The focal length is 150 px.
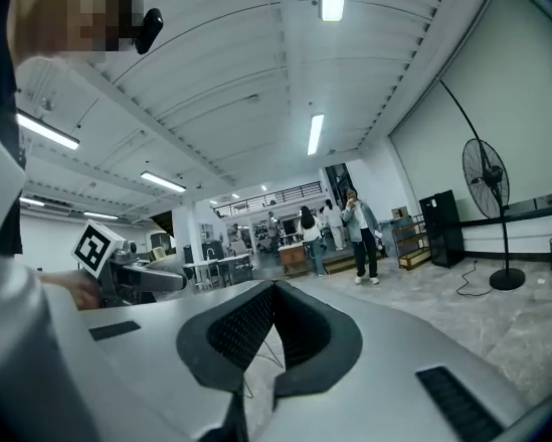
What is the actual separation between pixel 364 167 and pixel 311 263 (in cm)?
314.1

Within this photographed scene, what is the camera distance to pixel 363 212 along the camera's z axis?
214.5 cm

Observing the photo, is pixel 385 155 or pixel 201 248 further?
pixel 201 248

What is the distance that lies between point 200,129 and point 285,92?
1396 millimetres

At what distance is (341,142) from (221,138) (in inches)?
111.35

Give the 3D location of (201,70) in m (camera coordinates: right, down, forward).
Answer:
(-0.801, -1.577, 1.066)

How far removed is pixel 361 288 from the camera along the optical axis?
6.894 ft

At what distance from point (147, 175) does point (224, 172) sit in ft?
5.993

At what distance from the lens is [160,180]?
247.7 cm

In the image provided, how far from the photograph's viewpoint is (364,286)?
2.138 m

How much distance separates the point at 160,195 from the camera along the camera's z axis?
11.846ft

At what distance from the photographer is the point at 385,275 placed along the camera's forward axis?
2.203m

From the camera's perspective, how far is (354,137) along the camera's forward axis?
315.6 centimetres

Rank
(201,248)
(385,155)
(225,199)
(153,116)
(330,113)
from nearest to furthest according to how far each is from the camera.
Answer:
(153,116)
(330,113)
(385,155)
(201,248)
(225,199)

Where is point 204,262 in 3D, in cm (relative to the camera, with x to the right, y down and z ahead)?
(-191.1, 113.7, 383.4)

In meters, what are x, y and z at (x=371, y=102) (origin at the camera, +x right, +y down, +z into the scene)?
(1.734, -2.078, 1.971)

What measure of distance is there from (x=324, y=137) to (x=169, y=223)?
5396 mm

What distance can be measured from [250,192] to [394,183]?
4.223 metres

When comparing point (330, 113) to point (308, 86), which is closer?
point (308, 86)

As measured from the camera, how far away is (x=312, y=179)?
5.149 metres

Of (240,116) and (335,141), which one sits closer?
(240,116)

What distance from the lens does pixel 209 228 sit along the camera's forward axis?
475.1 cm

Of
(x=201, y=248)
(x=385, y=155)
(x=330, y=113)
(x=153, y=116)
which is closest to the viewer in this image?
(x=153, y=116)
